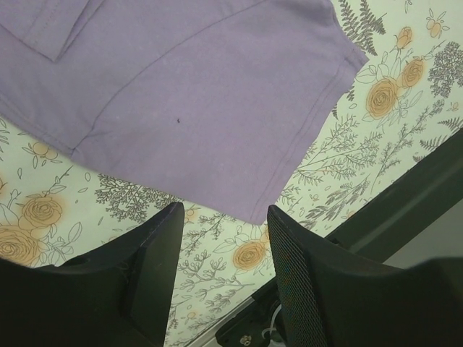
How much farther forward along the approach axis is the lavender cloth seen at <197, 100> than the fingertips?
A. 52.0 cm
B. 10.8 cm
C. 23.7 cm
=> B
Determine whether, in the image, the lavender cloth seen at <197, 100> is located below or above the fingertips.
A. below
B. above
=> B
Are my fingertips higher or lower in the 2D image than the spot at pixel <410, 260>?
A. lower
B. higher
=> B
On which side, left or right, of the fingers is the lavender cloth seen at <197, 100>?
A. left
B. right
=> A
